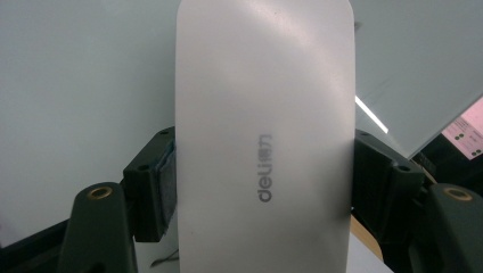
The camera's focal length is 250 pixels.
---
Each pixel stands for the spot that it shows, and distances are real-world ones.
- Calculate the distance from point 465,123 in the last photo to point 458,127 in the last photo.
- Just about 0.04 metres.
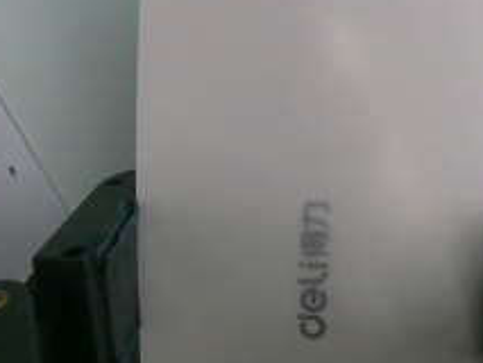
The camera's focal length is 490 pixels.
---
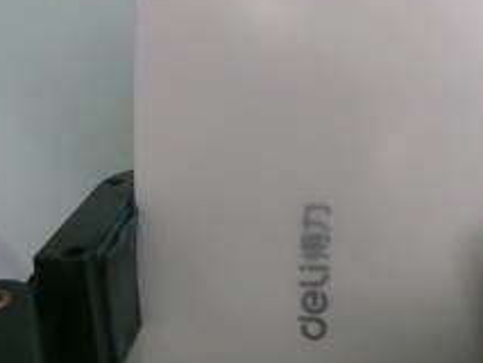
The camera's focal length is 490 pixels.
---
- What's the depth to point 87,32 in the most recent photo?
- It's about 0.15 metres away.
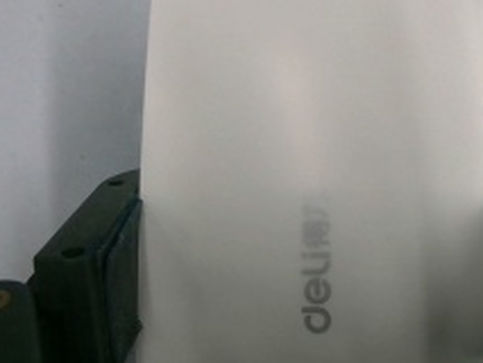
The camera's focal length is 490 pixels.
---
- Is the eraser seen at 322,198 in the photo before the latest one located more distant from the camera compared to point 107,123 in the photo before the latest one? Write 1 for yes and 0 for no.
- 0
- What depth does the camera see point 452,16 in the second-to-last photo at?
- 0.08 metres.
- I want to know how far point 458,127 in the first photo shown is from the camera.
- 1.30 metres.
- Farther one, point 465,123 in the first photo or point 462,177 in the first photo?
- Point 462,177 in the first photo, it's more distant.
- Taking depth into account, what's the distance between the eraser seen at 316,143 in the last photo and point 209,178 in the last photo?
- approx 0.02 metres
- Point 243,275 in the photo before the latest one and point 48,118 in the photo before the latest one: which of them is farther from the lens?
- Point 48,118 in the photo before the latest one, it's more distant.
